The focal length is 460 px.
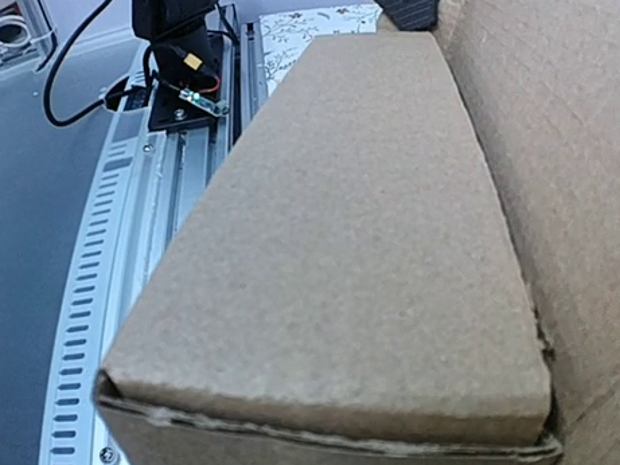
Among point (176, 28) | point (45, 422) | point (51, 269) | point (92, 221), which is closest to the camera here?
point (45, 422)

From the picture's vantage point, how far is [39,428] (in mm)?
242

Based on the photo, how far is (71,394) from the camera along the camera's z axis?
257 millimetres

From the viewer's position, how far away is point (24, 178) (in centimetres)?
40.6

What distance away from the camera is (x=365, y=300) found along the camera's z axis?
0.052 m

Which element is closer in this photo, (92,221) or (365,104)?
(365,104)

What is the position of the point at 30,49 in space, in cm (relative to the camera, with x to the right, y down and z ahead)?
(-47.4, -32.2, 64.3)

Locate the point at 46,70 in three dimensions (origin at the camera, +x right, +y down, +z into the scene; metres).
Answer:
(-0.382, -0.243, 0.568)

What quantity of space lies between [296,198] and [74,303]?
0.962 ft

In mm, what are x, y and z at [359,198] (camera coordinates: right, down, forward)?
(8, -5, 70)

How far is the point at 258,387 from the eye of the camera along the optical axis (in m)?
0.043

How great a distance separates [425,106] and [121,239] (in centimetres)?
29.5

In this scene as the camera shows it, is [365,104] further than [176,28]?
No

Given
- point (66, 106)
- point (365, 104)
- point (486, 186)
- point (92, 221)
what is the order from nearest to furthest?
point (486, 186) → point (365, 104) → point (92, 221) → point (66, 106)

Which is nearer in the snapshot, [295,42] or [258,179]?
[258,179]

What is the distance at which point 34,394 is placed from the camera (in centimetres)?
25.7

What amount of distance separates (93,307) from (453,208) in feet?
0.975

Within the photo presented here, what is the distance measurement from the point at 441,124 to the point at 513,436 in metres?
0.069

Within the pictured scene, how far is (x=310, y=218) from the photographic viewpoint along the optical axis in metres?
0.066

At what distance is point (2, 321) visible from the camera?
0.296 metres

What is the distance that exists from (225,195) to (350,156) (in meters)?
0.024

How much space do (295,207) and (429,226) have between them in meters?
0.020

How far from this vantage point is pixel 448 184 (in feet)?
0.239
